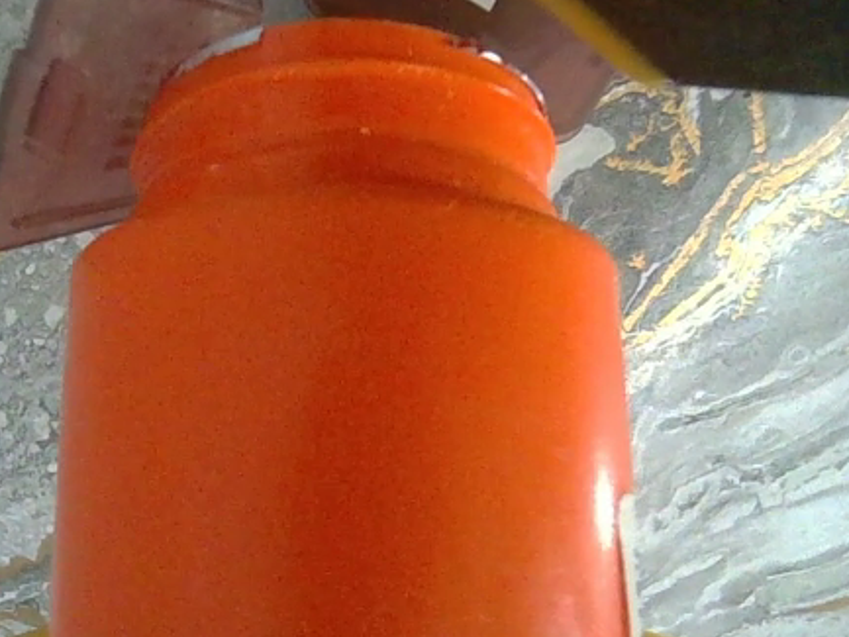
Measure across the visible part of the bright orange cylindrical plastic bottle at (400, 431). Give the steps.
Actual span ≈ 4.8 cm
Edge pixels: (63, 431), (626, 431)
Span in the image = 626 - 63 = 563 px
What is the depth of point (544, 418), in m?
0.060
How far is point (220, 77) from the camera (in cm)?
6.2
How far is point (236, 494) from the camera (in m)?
0.056
